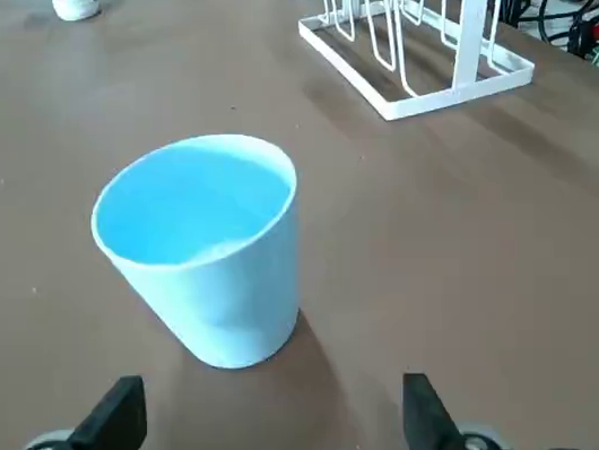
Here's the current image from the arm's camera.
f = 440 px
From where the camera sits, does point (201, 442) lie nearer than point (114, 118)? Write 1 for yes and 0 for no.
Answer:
1
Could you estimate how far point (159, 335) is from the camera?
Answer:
Approx. 220mm.
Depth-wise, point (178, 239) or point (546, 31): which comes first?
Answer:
Point (178, 239).
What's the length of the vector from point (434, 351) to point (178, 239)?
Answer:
Approx. 129mm.
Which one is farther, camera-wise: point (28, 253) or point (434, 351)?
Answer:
Point (28, 253).
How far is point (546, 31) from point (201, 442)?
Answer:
Approx. 476mm.
